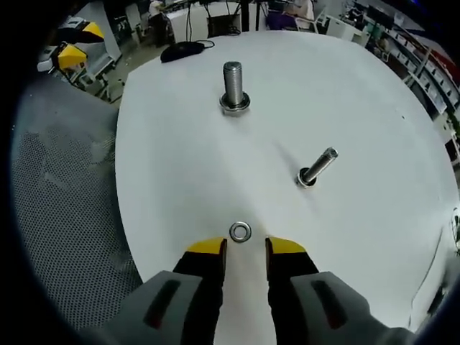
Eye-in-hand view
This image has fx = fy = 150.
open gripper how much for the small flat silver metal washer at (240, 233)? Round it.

2 cm.

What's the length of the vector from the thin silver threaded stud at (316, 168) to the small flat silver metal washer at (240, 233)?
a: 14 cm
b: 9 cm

b

